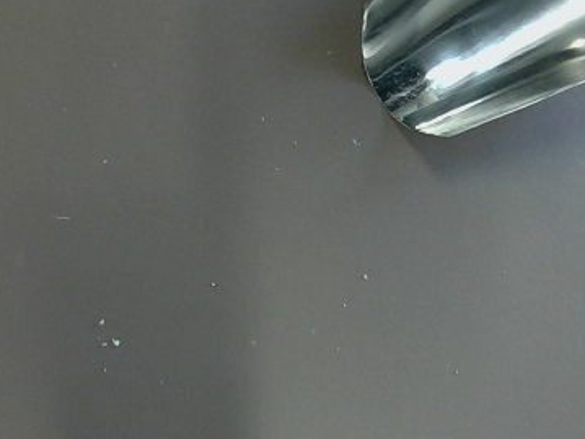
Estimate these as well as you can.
- The surface at 357,394 — depth, in cm? Number only.
= 34.9
- Is the surface at 367,75 less than 70 cm out from the lens? Reply YES or NO.
= YES
- Depth reading at the surface at 435,141, in cm? Number only.
= 35.0
- Depth of the surface at 406,363 from the viewer, in cm? Number only.
= 34.8
